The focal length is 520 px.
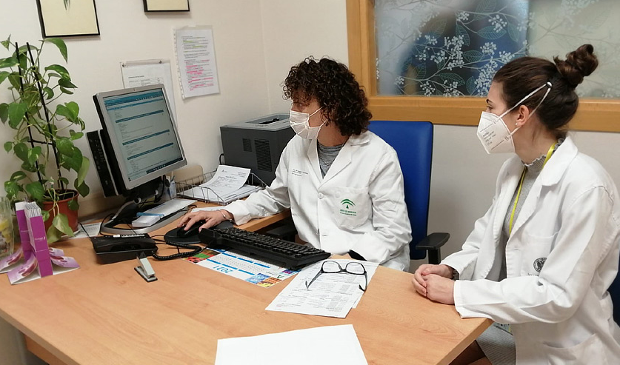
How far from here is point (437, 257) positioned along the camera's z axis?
5.92 ft

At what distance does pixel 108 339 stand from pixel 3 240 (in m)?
0.79

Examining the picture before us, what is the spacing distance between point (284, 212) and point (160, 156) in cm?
57

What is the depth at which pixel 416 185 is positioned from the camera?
2.02m

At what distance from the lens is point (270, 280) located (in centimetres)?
150

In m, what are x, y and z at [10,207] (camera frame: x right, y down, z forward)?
(-1.05, 0.09, 1.83)

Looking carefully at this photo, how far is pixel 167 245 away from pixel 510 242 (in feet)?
3.70

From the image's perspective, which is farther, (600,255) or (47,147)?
(47,147)

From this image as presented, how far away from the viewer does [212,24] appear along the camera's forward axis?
2657 millimetres

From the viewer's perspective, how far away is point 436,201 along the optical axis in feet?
8.11

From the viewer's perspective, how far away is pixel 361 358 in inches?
43.2

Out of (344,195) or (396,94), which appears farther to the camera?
(396,94)

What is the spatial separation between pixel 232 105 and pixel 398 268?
1.37m

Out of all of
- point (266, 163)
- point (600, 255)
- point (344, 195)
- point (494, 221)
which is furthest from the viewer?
point (266, 163)

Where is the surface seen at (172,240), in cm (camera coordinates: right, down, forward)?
(-48, 21, 183)

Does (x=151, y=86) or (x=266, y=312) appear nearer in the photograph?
(x=266, y=312)

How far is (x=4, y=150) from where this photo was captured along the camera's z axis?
1939 mm

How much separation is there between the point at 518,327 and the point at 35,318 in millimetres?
1287

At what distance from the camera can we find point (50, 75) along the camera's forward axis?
6.38 ft

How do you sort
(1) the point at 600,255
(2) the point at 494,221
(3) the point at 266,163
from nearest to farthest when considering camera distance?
(1) the point at 600,255, (2) the point at 494,221, (3) the point at 266,163

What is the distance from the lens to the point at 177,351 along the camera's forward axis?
1170 millimetres

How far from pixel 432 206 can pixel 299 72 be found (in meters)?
0.96

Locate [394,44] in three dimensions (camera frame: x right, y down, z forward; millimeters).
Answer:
(401, -655, 2481)
